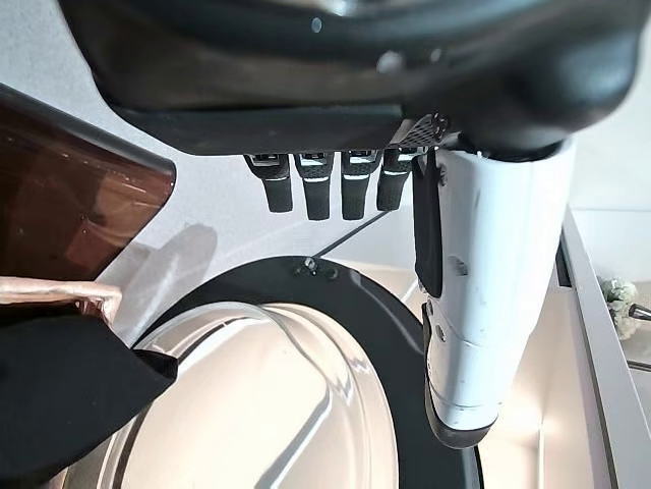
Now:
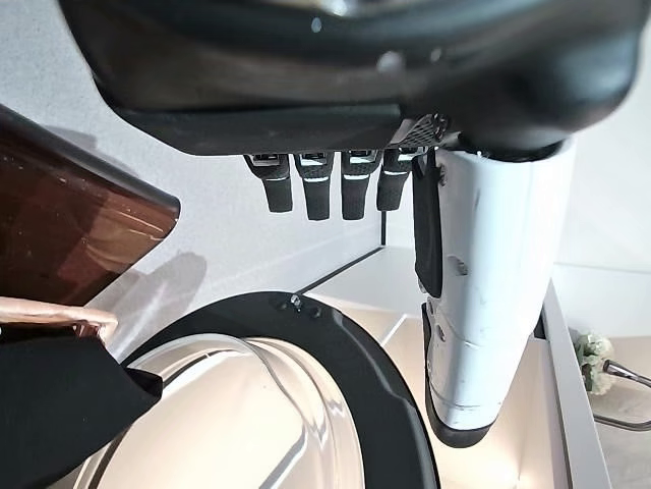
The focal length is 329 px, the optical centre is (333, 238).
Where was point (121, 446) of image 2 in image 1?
[151, 416]
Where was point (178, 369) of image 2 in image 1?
[196, 340]
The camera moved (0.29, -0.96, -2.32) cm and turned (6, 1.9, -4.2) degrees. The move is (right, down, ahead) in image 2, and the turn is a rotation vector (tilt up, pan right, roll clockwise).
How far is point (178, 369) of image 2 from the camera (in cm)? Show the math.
In image 1: (196, 340)
Lens distortion: small
Without the rotation = (196, 340) rotated by (-6, -1.9, 4.2) degrees = (169, 370)
Shift in x = 169 − 178 = -9 px, too small to triangulate
Estimated depth ≈ 40.1 cm
